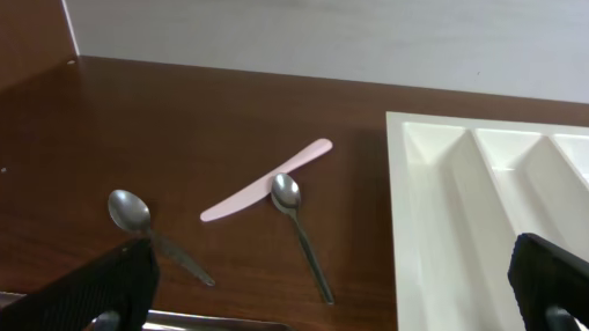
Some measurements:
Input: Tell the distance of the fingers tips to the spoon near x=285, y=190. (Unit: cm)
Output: 26.0 centimetres
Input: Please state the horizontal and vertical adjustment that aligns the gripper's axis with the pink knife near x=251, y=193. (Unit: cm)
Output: left 8.4 centimetres, down 15.1 centimetres
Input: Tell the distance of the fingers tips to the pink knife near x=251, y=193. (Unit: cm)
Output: 28.7 centimetres
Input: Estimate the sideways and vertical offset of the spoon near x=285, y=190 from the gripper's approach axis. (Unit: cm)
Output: left 4.8 centimetres, down 13.7 centimetres
